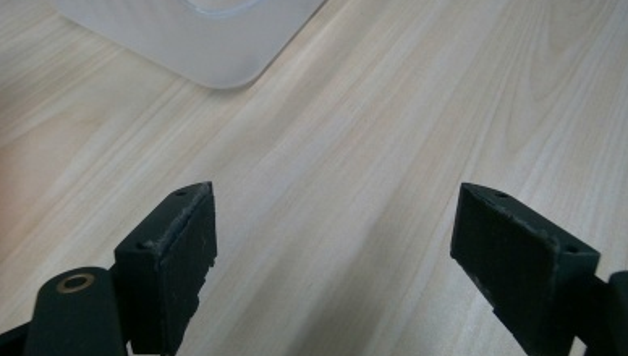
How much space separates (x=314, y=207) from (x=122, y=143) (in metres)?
0.093

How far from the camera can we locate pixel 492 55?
198 mm

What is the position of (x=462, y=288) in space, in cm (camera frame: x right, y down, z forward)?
(5.7, 4.3, 13.7)

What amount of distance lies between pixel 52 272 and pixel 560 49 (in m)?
0.274

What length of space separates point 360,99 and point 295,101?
0.107 ft

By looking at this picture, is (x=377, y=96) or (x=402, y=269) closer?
(x=402, y=269)

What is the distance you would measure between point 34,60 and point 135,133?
0.075m

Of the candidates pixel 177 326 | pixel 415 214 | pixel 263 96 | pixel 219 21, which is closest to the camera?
pixel 177 326

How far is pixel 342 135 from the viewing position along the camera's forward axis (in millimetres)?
167

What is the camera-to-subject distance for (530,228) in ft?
0.241

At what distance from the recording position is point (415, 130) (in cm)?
17.1

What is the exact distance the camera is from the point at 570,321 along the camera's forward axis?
7.0cm

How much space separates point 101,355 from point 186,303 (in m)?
0.028

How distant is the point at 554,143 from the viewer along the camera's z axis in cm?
17.1

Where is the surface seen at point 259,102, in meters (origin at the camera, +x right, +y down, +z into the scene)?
(-0.027, -0.037, 0.174)

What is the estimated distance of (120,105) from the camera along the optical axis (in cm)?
16.7

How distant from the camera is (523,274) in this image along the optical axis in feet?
0.245

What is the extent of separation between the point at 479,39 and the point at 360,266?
15.1 cm

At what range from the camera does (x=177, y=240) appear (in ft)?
0.223

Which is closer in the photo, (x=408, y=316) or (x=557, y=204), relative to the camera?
(x=408, y=316)

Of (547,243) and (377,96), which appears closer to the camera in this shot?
(547,243)

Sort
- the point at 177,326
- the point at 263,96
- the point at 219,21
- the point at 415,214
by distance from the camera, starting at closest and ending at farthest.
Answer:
1. the point at 177,326
2. the point at 219,21
3. the point at 415,214
4. the point at 263,96

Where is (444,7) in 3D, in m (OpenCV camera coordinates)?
(0.078, -0.103, 0.215)
